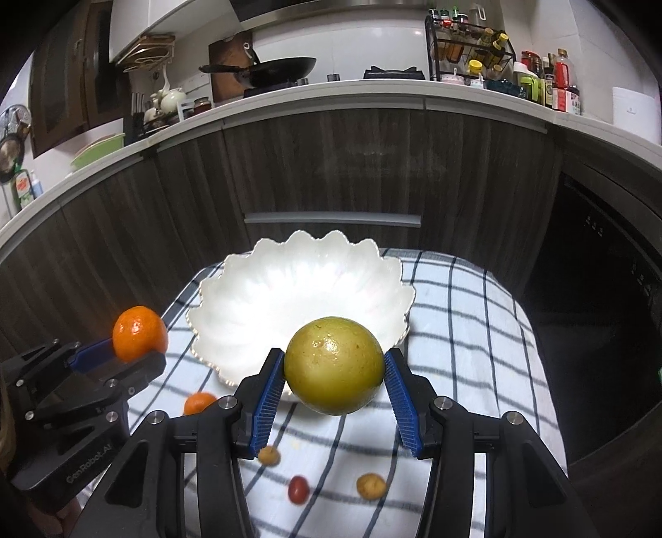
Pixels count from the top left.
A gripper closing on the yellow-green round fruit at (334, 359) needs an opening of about 4.3 cm.
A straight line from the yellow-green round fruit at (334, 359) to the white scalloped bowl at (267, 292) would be 31.8 cm long.
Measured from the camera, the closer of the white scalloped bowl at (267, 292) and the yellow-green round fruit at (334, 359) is the yellow-green round fruit.
